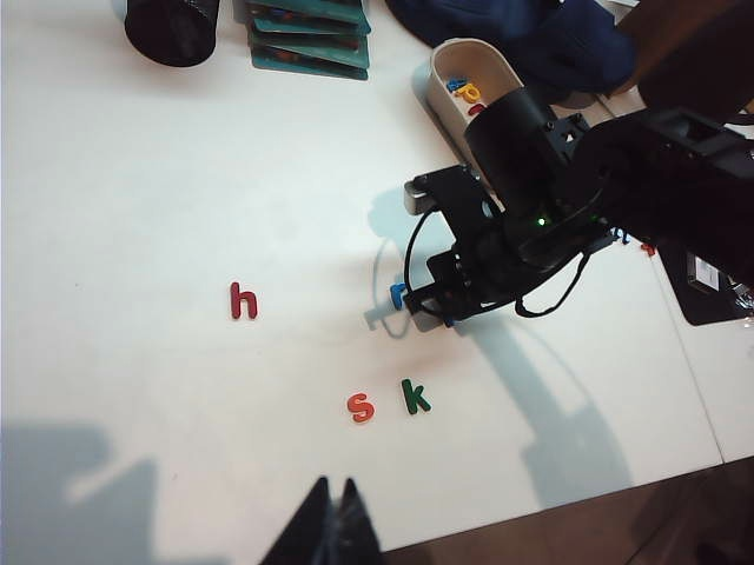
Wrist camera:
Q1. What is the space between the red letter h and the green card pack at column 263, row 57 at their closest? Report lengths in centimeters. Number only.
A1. 24.6

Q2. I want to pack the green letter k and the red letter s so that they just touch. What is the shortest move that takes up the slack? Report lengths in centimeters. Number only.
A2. 3.2

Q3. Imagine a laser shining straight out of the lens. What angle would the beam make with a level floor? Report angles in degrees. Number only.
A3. 60

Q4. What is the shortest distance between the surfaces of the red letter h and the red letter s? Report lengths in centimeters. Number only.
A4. 10.8

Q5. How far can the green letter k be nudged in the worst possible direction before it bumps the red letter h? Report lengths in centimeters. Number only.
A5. 14.3

